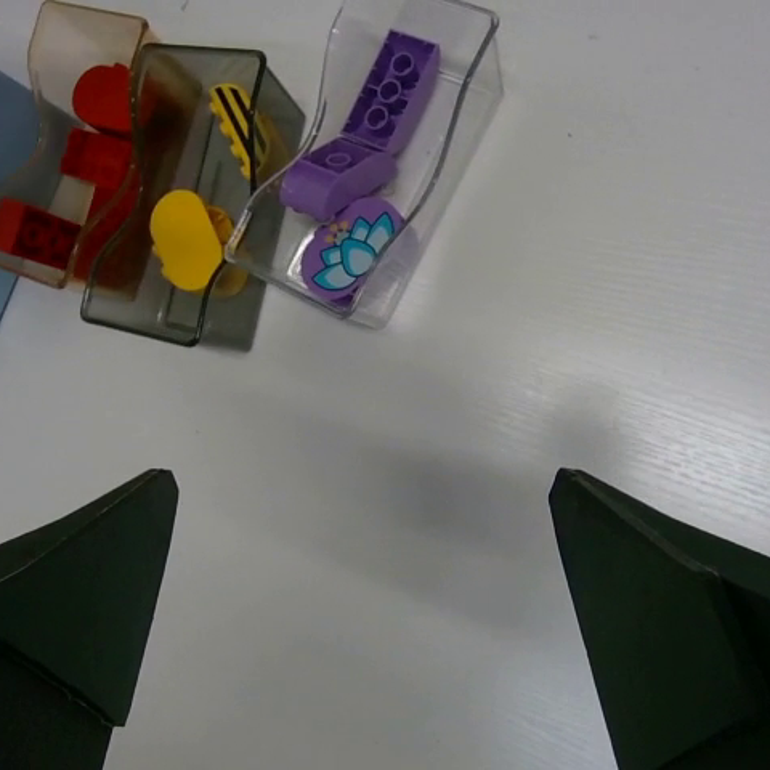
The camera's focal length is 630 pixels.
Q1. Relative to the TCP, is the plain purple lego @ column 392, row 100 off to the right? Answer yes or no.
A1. Yes.

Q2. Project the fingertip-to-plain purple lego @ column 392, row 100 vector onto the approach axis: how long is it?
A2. 26.5 cm.

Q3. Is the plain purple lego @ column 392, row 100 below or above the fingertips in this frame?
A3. Above.

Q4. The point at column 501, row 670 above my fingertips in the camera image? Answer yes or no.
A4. No.

